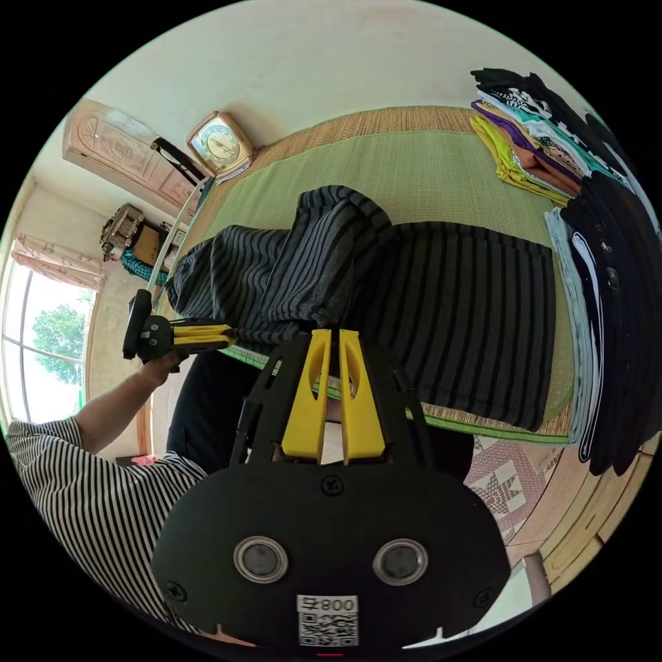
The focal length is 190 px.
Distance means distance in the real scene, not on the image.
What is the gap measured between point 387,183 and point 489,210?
235mm

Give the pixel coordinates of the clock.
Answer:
(219, 145)

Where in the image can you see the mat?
(427, 165)

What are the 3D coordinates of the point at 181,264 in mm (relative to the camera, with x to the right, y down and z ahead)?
(-585, -277, 575)

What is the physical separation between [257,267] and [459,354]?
43.5 cm

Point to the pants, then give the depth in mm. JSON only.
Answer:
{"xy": [448, 311], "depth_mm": 260}

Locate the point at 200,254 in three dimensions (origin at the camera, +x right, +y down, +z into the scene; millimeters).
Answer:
(-462, -282, 539)

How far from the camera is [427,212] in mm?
315

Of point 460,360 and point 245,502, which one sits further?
point 460,360

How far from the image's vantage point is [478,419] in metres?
0.22

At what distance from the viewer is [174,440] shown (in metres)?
0.32

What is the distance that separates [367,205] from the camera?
240mm

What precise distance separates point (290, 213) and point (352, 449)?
0.54 metres

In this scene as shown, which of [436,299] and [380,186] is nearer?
[436,299]

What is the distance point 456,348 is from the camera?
0.24 m

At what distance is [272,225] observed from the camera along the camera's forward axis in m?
0.46

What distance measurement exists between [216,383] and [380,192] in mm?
597

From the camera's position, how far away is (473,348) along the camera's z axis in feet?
0.77

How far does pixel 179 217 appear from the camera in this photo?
773 mm

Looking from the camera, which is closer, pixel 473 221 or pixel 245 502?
pixel 245 502
